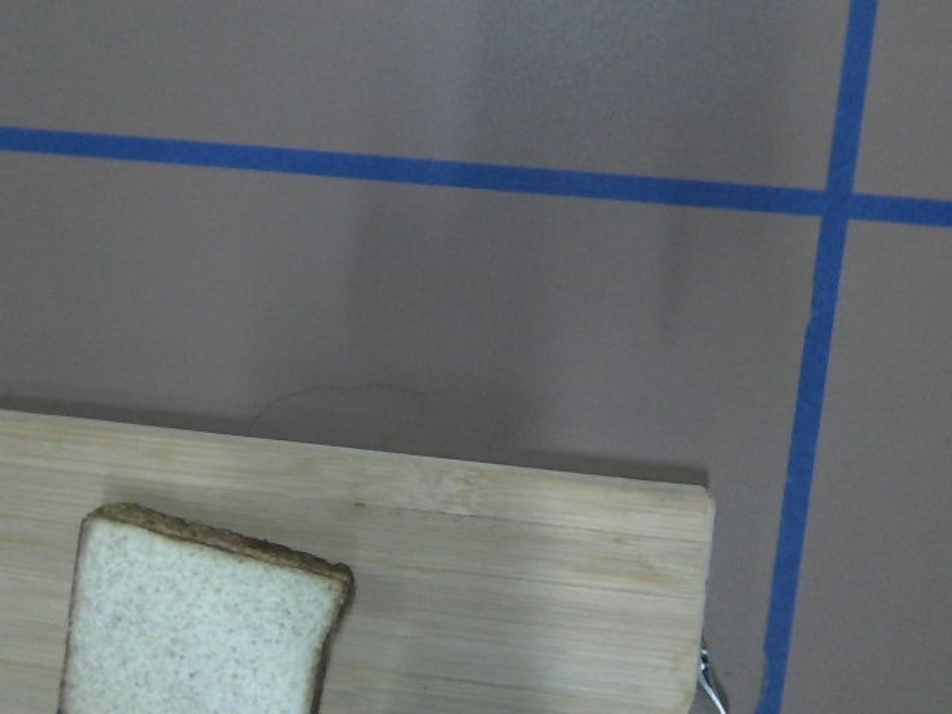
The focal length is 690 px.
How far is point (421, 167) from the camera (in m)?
0.280
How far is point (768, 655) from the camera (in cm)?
27.9
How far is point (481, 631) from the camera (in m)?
0.272
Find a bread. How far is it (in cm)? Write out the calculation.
Position in the image: (197, 618)
Opposite edges: (70, 605), (328, 637)
Apparent size = √((328 - 70)² + (637 - 605)²) = 260 px
Physical size ≈ 10.5 cm
Distance = focal length × physical size / apparent size = 690 × 10.5 / 260 = 27.9 cm
